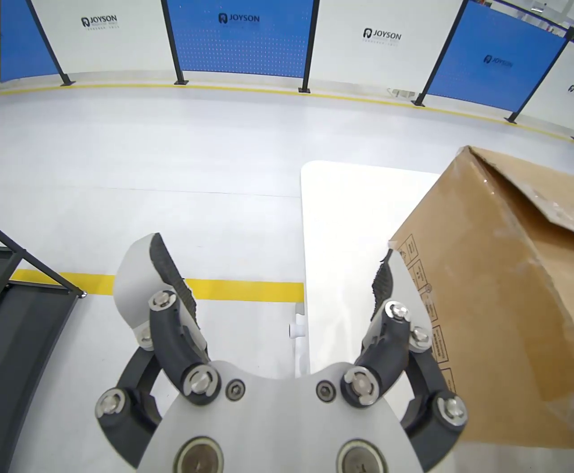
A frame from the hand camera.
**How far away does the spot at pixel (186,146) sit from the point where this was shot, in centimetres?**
Around 161.5 cm

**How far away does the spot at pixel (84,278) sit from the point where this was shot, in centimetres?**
Around 94.9 cm

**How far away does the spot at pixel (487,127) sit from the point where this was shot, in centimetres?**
Around 230.4 cm

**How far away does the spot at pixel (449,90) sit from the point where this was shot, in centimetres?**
Around 237.0 cm

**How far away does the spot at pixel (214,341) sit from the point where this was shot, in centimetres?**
Around 85.3 cm

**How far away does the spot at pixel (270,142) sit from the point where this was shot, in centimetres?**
Around 173.5 cm

